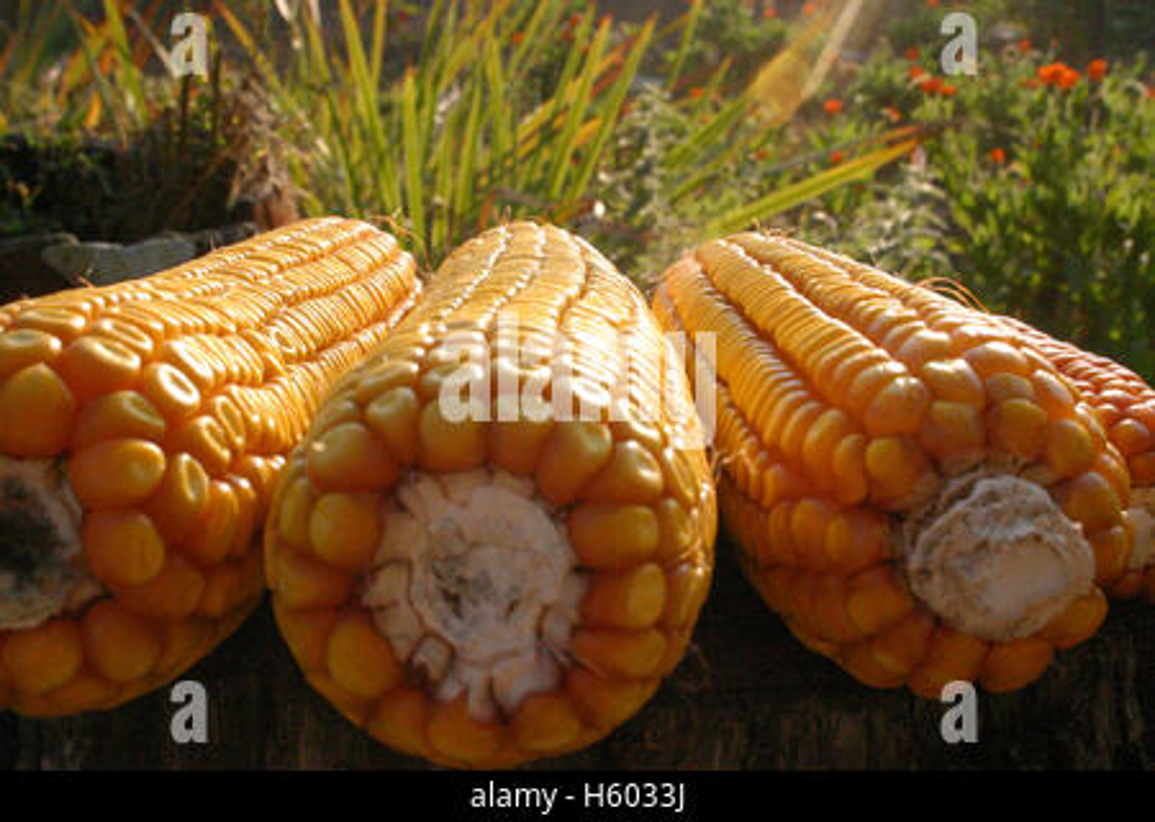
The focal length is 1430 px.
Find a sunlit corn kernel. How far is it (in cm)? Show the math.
Position in the image: (116, 473)
Edge pixels: (70, 484), (165, 463)
Size in pixels = sqrt((165 - 70)^2 + (484 - 463)^2) = 97 px
Actual size: about 1.1 cm
Distance = focal length * actual size / size in pixels = 1430 * 1.1 / 97 = 16.2 cm
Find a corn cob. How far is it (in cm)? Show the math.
Position in the image: (496, 512)
Edge pixels: (429, 759), (578, 240)
Size in pixels = sqrt((578 - 429)^2 + (759 - 240)^2) = 540 px
Actual size: about 6.1 cm
Distance = focal length * actual size / size in pixels = 1430 * 6.1 / 540 = 16.2 cm
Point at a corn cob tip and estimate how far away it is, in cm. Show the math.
Position in the image: (476, 589)
Edge pixels: (442, 476), (512, 712)
Size in pixels = sqrt((512 - 442)^2 + (712 - 476)^2) = 246 px
Actual size: about 2.8 cm
Distance = focal length * actual size / size in pixels = 1430 * 2.8 / 246 = 16.3 cm
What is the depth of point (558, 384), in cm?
16.4
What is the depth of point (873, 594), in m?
0.175
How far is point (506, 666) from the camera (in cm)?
16.2
